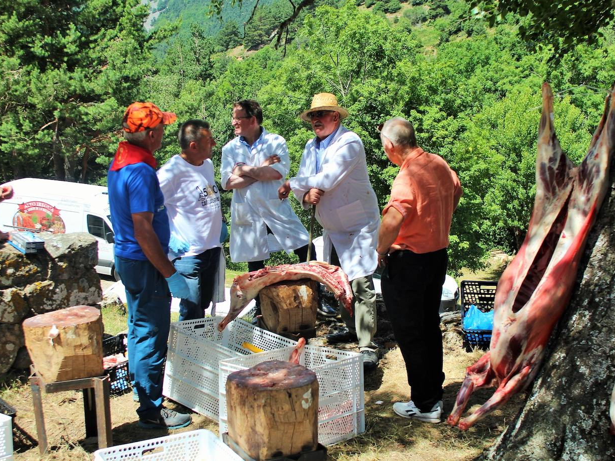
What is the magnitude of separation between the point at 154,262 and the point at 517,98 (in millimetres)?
25110

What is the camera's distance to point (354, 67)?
27077 millimetres

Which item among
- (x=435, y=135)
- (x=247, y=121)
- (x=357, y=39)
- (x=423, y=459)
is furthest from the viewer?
(x=357, y=39)

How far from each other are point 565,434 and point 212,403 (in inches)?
95.3

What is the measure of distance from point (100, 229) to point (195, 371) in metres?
11.6

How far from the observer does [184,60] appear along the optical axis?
61.6m

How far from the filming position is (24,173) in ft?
85.1

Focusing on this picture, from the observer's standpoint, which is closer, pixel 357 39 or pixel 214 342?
pixel 214 342

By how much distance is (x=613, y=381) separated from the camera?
2.59 metres

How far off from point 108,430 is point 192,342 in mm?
940

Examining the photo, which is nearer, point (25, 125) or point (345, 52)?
point (25, 125)

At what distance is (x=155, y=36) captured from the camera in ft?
84.5

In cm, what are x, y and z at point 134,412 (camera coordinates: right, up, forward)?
(-132, -139, 440)

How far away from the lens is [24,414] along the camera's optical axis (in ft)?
14.4

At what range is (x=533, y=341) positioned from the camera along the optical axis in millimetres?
2849

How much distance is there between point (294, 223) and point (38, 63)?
69.7 feet

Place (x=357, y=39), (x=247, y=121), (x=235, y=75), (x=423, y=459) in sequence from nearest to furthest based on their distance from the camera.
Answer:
(x=423, y=459) → (x=247, y=121) → (x=357, y=39) → (x=235, y=75)

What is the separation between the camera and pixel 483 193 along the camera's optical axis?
71.6ft

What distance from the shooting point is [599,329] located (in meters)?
2.67

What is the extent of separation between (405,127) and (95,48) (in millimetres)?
22755

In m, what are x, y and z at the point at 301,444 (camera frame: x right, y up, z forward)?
(-0.03, -1.04, 2.80)

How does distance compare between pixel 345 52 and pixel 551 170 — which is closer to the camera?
pixel 551 170

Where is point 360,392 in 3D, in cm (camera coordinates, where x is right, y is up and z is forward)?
(35, -109, 384)
